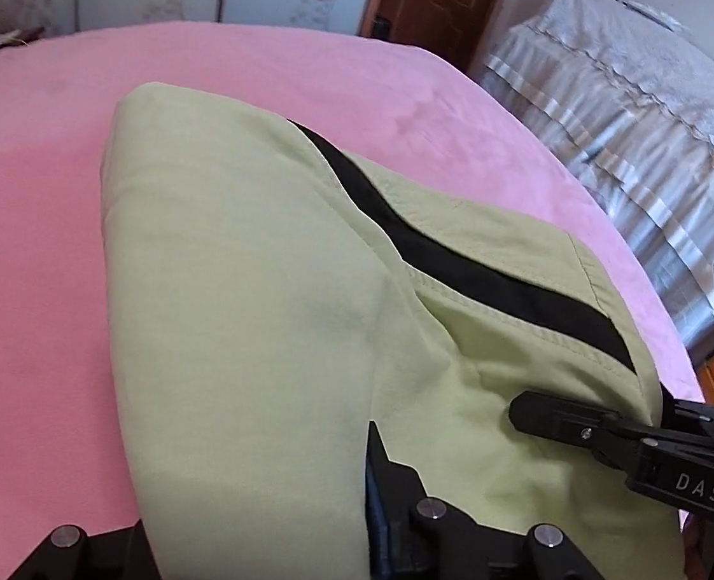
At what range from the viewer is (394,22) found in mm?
2261

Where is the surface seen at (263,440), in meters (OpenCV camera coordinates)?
(-0.018, 0.030, 0.073)

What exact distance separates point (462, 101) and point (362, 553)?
3.458 feet

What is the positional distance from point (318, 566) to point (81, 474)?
0.243m

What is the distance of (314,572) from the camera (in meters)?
0.059

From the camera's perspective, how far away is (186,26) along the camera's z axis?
93.2cm

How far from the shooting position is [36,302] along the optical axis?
0.893ft

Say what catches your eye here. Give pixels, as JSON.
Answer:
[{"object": "pale green garment", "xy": [251, 311]}, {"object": "white frilled cover", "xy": [652, 114]}]

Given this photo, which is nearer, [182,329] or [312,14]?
[182,329]

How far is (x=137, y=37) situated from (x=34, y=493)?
115.4cm

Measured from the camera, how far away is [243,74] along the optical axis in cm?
71.3

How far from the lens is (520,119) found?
1.465 meters

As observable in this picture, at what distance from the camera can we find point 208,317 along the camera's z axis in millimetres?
86

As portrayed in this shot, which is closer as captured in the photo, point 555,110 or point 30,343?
point 30,343

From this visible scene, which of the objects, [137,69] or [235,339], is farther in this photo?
[137,69]

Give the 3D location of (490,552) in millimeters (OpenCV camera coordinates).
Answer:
(30, 53, 65)

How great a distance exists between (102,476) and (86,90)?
29.16 inches

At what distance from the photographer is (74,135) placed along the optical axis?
45.9cm
